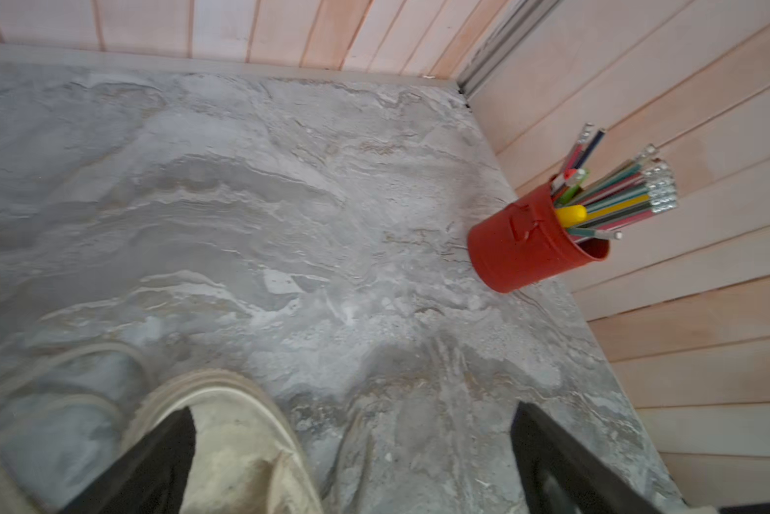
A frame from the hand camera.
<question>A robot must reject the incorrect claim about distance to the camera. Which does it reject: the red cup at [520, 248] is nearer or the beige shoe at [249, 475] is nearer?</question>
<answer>The red cup is nearer.</answer>
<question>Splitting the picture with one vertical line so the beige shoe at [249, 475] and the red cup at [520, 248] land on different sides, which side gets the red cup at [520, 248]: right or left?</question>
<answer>Right.</answer>
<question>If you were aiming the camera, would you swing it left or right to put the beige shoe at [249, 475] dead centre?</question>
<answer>Left.</answer>
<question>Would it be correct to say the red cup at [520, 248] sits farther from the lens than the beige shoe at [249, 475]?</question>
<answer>Yes.</answer>
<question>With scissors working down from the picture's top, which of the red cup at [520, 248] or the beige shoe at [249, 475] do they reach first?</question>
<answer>The red cup.</answer>
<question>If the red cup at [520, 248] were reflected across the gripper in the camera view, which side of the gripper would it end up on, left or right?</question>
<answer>Left.</answer>
